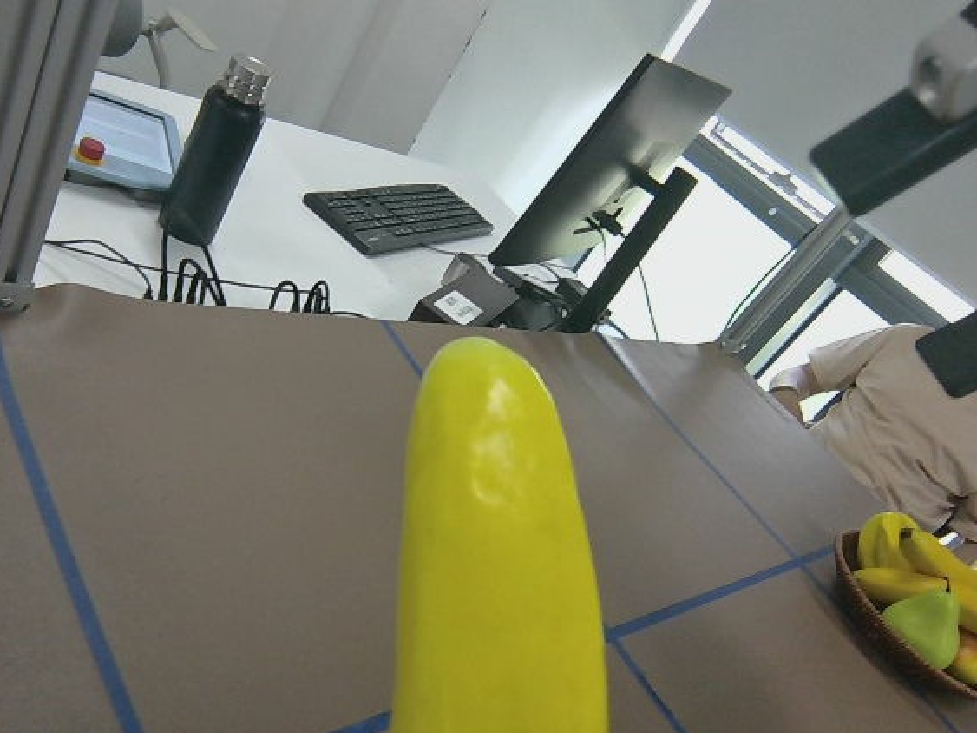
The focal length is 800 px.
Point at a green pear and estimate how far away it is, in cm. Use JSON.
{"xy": [925, 619], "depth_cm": 67.9}
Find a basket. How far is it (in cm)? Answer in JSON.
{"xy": [866, 619], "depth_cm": 69.0}
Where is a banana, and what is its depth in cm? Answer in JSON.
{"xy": [885, 584], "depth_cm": 70.9}
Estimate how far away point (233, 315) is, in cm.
60.5
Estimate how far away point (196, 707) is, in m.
0.387
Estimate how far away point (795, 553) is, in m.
0.730
